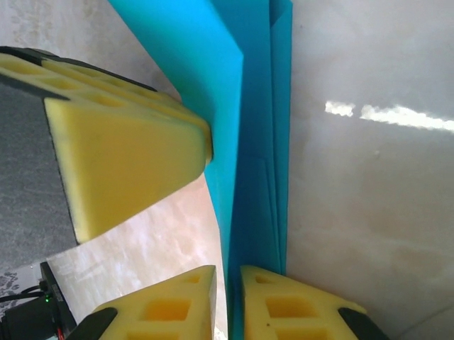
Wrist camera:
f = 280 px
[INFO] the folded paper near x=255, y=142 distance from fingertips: 48mm.
